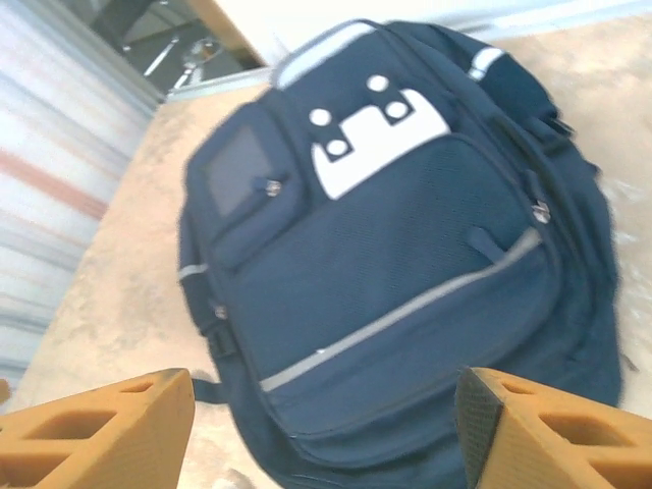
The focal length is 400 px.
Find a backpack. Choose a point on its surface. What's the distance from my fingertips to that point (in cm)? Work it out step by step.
Where the fingertips would meet: at (326, 386), depth ≈ 9.4 cm
Backpack: at (397, 223), depth ≈ 29.7 cm
Ahead = object depth - fingertip depth = 29.7 - 9.4 = 20.3 cm
Right of the fingertips ≈ 5.4 cm
Down from the fingertips ≈ -4.8 cm
Straight-line distance = √(ahead² + right² + down²) = √(20.3² + 5.4² + (-4.8)²) = 21.5 cm
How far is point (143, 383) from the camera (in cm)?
8.2
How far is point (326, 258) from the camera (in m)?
0.320
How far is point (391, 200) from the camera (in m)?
0.305
